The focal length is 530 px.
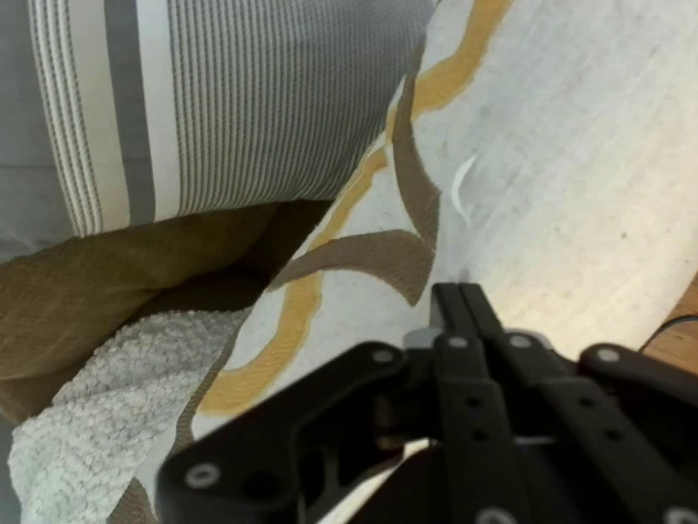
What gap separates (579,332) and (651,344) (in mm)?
1178

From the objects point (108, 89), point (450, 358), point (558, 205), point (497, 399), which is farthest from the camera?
point (108, 89)

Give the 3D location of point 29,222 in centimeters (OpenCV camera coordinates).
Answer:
(-25.7, -3.2, 43.4)

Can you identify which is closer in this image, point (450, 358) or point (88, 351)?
point (450, 358)

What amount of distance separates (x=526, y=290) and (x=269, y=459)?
0.111 metres

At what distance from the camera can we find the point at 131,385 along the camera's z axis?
0.574 metres

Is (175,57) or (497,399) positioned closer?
(497,399)

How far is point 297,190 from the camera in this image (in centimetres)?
60.8

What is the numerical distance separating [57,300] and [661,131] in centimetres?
54.9

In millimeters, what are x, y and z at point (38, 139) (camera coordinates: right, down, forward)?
(-228, -90, 395)

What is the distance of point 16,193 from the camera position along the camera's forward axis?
1.367 feet

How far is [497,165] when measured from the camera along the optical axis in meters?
0.173

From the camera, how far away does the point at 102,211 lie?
0.452 metres

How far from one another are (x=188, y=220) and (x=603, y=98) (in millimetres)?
551

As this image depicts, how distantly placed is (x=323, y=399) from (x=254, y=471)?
0.021 m

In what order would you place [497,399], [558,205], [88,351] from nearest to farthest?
1. [497,399]
2. [558,205]
3. [88,351]

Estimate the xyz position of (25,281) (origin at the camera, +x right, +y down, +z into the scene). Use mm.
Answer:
(-309, 19, 515)

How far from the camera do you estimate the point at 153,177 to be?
45.4 centimetres

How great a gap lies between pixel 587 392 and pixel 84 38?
39.1 centimetres

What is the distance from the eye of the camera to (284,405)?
103mm

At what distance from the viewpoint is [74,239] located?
532mm

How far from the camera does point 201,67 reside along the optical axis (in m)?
0.426

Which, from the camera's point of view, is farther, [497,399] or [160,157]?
[160,157]
